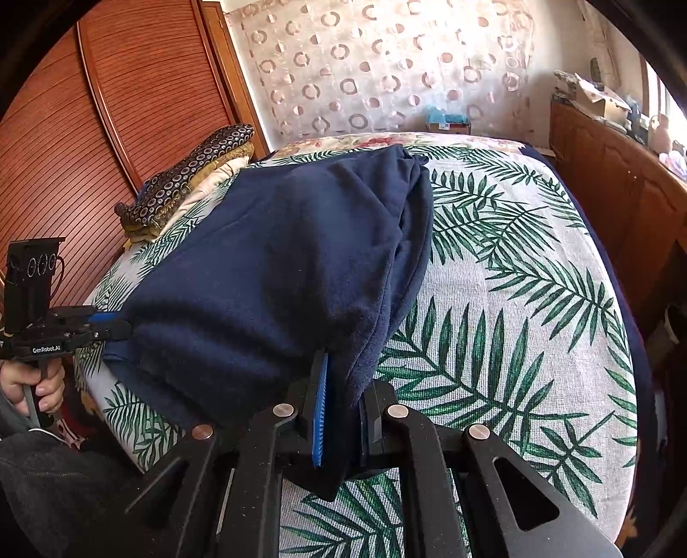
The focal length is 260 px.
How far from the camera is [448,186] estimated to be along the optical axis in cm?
25.0

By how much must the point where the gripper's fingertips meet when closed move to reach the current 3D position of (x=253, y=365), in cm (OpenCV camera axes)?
(-4.8, 0.1, 0.7)

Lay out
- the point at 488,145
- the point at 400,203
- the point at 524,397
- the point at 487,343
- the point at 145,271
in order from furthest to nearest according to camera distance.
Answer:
the point at 488,145 > the point at 145,271 > the point at 400,203 > the point at 487,343 > the point at 524,397

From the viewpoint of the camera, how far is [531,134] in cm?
133.4

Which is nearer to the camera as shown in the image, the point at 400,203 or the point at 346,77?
the point at 400,203

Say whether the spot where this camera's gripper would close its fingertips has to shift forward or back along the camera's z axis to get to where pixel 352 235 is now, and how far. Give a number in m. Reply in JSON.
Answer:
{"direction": "forward", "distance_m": 0.046}

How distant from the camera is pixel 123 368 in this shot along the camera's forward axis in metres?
0.174

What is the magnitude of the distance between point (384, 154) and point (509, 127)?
191.0 cm

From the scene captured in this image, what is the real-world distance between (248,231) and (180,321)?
0.317 ft

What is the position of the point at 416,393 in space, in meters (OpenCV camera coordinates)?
(0.038, 0.050, 0.127)

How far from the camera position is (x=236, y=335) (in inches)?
5.71

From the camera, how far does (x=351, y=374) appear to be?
10.7 cm

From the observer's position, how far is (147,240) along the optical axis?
1.260ft

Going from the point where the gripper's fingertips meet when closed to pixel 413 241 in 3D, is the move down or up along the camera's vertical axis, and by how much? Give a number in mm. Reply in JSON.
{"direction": "up", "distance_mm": 73}

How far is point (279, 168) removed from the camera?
13.71 inches

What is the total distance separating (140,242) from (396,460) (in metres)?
0.528

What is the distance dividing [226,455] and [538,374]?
15.0cm

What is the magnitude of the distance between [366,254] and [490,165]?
0.777 feet

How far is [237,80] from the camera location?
5.215 feet

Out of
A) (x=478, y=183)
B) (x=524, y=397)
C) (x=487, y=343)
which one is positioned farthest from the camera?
(x=478, y=183)

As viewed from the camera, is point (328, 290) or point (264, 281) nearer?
point (328, 290)

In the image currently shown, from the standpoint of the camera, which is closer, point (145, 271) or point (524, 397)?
point (524, 397)

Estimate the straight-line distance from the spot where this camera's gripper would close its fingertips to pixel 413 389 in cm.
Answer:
3.8

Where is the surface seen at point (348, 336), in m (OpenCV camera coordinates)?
(0.003, 0.019, 0.124)

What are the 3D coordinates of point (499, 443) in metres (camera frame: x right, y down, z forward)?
(0.046, 0.044, 0.061)

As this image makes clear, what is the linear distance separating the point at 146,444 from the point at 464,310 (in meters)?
0.233

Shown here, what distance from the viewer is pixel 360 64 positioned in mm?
1426
